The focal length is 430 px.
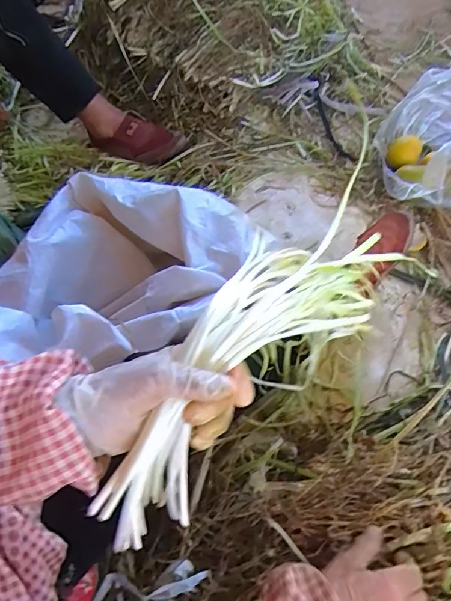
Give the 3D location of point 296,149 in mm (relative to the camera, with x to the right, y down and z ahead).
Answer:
(160, -341, 953)

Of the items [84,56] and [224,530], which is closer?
[224,530]

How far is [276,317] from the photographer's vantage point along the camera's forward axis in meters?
0.34

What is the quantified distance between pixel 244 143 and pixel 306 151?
0.14 metres

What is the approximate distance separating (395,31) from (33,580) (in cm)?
146.9

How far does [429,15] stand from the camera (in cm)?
124.2

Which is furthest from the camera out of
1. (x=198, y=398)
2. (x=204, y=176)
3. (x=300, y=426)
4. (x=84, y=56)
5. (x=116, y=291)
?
(x=84, y=56)

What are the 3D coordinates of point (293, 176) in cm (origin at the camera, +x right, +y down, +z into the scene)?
(14.7, -26.7, 91.3)

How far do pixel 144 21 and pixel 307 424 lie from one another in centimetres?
91.1

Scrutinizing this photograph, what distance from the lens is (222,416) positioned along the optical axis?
328 millimetres

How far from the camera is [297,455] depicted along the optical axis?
0.62 meters

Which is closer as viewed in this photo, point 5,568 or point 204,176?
point 5,568

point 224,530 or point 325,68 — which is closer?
point 224,530

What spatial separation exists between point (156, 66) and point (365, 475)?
36.41 inches

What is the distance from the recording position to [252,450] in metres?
0.64

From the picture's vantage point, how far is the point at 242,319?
337 mm

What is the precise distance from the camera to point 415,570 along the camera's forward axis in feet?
1.26

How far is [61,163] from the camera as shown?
99.4cm

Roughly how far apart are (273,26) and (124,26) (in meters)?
0.36

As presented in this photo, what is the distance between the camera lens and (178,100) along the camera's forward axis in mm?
997

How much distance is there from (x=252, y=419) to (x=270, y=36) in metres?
0.91

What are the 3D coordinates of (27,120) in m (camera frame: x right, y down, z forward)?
(-0.482, -0.442, 1.065)

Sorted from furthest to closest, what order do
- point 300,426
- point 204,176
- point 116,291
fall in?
point 204,176, point 116,291, point 300,426
